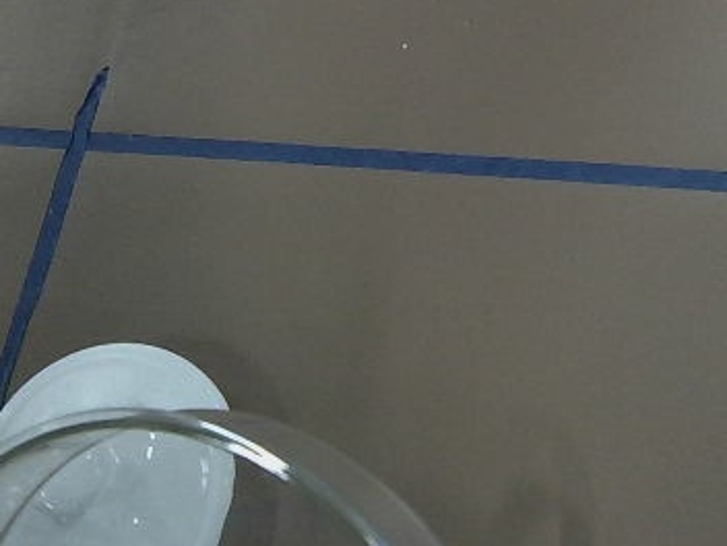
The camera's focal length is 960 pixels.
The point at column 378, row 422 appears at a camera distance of 38 cm.
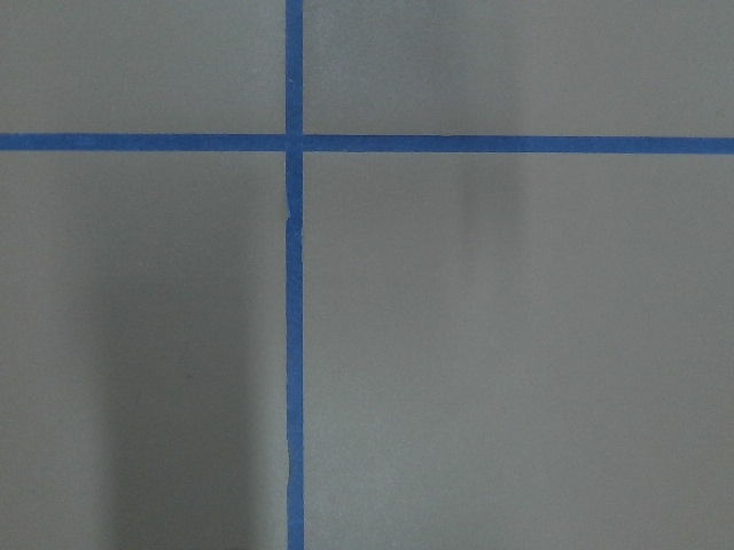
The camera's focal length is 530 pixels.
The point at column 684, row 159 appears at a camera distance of 34 cm.
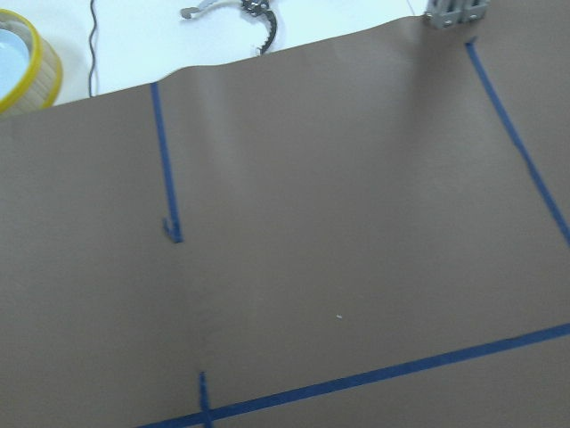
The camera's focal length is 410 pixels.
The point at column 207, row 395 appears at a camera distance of 39 cm.
